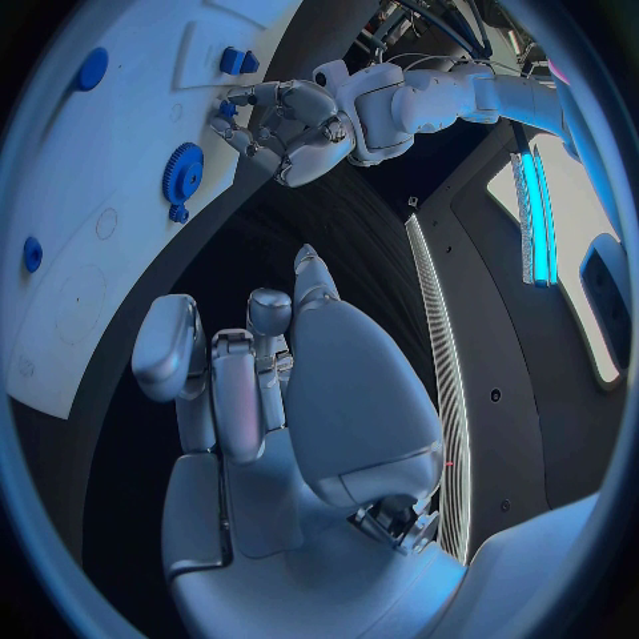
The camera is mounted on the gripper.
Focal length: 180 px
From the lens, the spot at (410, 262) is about 2.202 m away.
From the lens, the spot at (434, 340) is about 1.738 m away.
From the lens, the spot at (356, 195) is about 1.765 m away.
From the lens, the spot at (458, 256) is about 1.763 m away.
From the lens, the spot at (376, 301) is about 1.222 m away.
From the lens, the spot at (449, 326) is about 1.638 m away.
